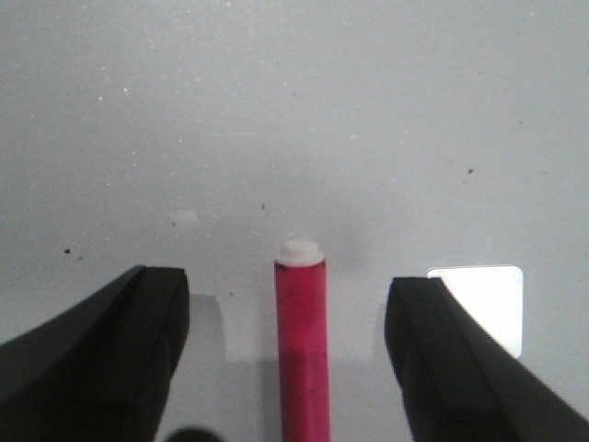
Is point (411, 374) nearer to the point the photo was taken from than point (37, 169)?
Yes
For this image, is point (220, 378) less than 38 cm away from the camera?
Yes
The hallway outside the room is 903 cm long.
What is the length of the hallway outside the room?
The hallway is 903 cm long.
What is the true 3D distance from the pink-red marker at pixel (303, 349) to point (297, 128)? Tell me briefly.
Around 6.9 cm.
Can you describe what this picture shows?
Two dark gripper fingers are on either side of a pinkish-red stick-like object with a pale tip, over a speckled grey surface with a white square to the right.
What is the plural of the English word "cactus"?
Cacti or cactuses.
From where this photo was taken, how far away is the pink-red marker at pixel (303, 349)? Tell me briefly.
Estimated at 13.9 cm.
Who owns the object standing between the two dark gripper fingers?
The photo doesn't show who owns it, so I can't tell.
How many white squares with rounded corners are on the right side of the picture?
There is one white square on the right side.
